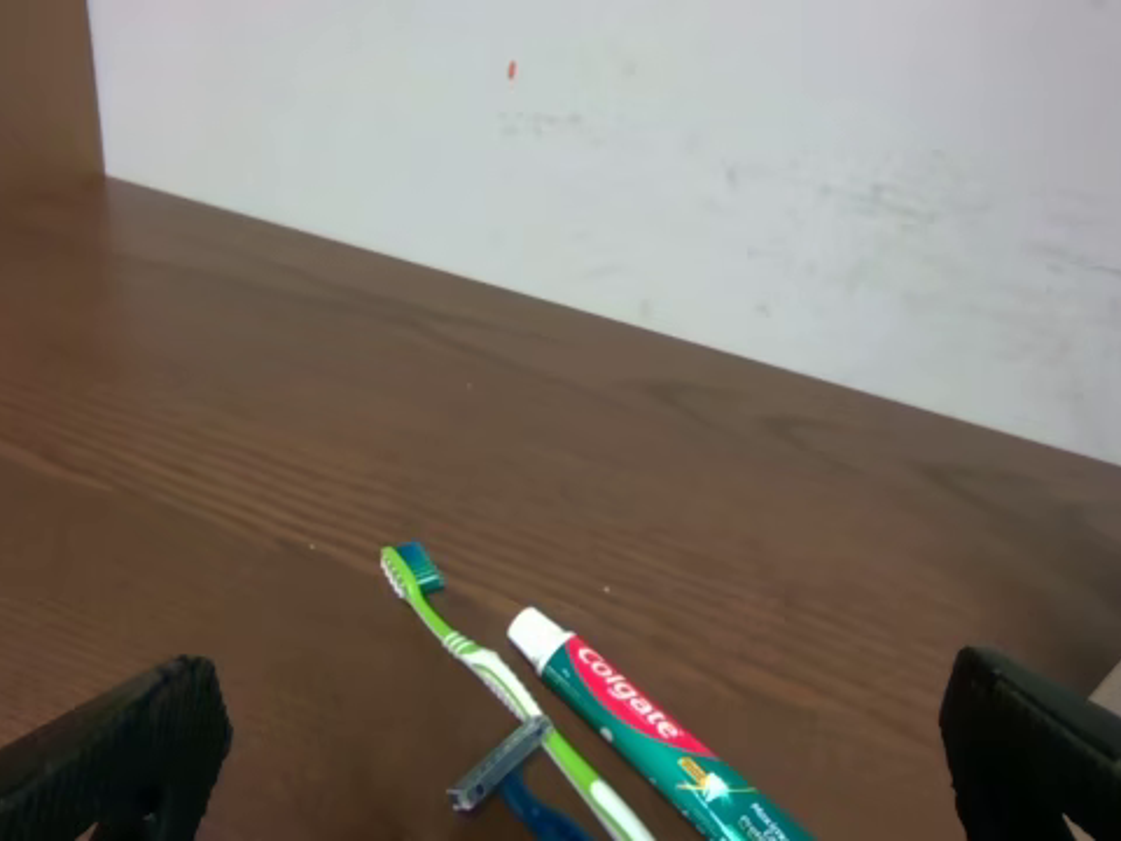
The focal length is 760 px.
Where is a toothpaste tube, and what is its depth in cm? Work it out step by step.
Position in the image: (697, 783)
Opposite edges: (632, 765), (672, 718)
Span in pixels = √((672 − 632)² + (765 − 718)²) = 62 px
Actual span ≈ 2.1 cm
Distance = focal length × actual span / span in pixels = 760 × 2.1 / 62 = 25.7 cm
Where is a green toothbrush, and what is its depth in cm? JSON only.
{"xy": [407, 564], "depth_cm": 33.0}
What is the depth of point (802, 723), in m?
0.314
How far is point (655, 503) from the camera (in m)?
0.425
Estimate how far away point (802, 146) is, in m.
0.534
